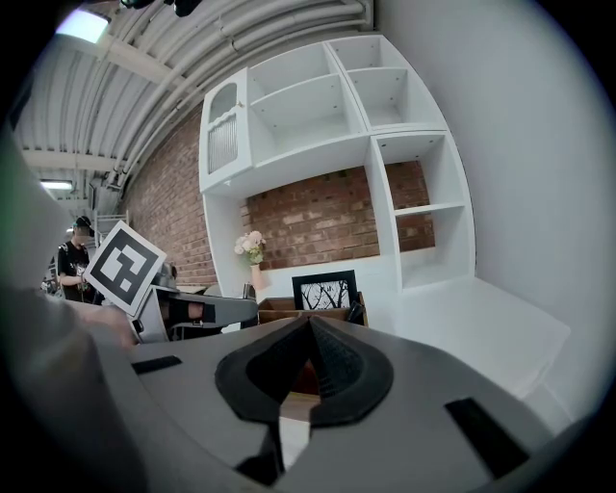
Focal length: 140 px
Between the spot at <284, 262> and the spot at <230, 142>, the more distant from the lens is the spot at <284, 262>.
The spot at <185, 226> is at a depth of 1050 millimetres.
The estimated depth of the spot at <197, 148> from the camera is 928 millimetres.
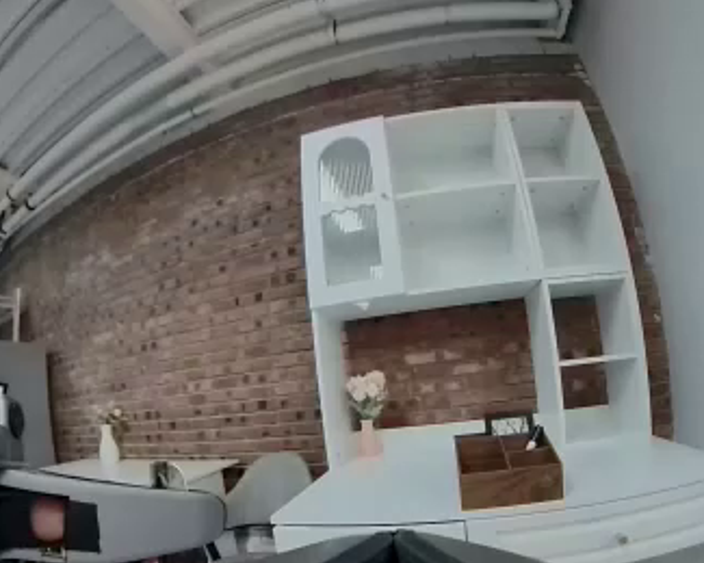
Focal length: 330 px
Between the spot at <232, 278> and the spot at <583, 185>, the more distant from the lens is the spot at <232, 278>.
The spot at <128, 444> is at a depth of 1517 millimetres.
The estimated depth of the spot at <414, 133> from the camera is 1210 millimetres.
